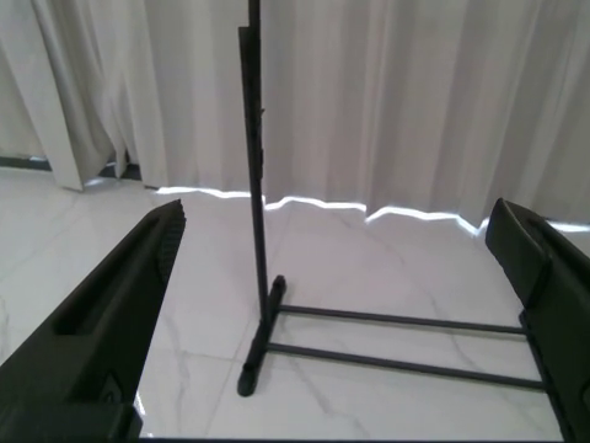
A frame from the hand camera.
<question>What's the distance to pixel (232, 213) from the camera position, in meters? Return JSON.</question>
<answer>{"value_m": 1.600}</answer>
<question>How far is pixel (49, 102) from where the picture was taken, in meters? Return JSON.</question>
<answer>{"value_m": 1.568}</answer>
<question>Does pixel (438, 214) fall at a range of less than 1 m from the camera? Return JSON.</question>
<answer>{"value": false}</answer>
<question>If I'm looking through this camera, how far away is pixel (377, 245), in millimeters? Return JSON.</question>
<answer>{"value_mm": 1440}</answer>
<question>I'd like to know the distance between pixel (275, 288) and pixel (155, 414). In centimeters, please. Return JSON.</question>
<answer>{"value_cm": 45.5}</answer>
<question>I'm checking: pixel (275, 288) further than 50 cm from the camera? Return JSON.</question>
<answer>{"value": true}</answer>
